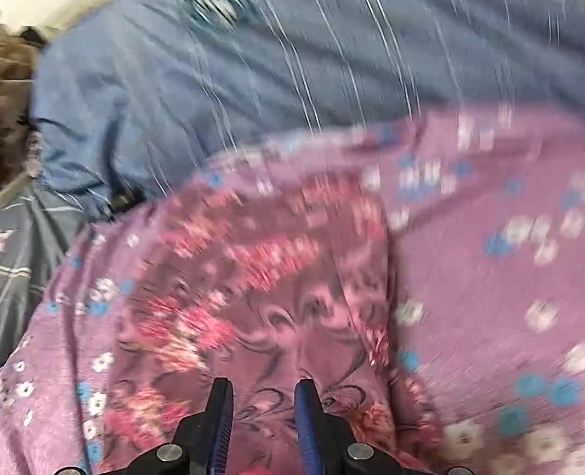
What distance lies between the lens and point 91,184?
0.570 m

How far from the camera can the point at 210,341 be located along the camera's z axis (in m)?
0.202

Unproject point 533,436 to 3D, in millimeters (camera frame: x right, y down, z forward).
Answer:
(142, 101, 130)

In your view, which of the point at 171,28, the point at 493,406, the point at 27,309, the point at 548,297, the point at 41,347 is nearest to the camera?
the point at 493,406

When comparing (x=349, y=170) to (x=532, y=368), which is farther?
(x=349, y=170)

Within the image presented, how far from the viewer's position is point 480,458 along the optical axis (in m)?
0.134

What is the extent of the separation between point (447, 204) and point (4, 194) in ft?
2.775

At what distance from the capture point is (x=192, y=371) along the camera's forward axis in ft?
0.617

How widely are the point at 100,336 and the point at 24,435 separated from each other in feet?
0.466

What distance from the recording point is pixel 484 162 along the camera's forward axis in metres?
0.342

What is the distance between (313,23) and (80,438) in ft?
1.877

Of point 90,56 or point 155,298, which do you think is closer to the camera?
point 155,298

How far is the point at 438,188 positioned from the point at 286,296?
21.8 cm

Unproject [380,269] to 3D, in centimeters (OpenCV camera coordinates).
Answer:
(5.7, 1.9, 21.5)

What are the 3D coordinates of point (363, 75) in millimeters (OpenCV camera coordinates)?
(104, -234, 438)

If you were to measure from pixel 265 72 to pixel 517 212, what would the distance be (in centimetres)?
38.3

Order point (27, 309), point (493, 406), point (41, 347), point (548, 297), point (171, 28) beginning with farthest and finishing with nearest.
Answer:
point (171, 28) > point (27, 309) > point (41, 347) > point (548, 297) > point (493, 406)

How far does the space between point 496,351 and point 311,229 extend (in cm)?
16.0

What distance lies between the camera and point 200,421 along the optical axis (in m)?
0.084

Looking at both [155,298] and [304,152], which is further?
[304,152]

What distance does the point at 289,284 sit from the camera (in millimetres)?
216

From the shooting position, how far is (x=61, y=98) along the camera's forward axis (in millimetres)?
541

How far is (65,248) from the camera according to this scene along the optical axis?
1.596 feet
